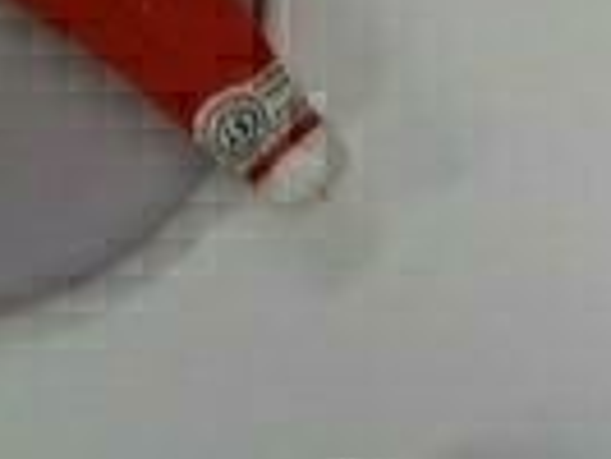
The depth of the spot at (507, 259) is 19.8 inches.
The vector from the spot at (608, 112) to the spot at (507, 259) has a length of 2.5 inches.
The spot at (608, 112) is at a depth of 19.9 inches.
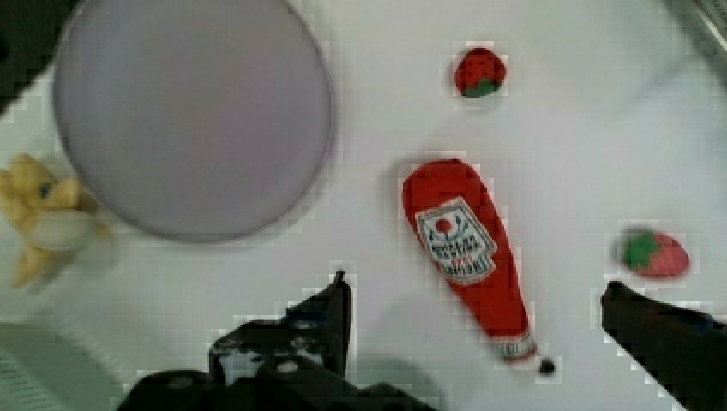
The depth of the mauve-pink plate at (189, 110) is 17.2 inches.
The vector from the spot at (426, 100) to the mauve-pink plate at (189, 110) has a length of 7.9 inches.
The spot at (479, 103) is at a depth of 18.5 inches.
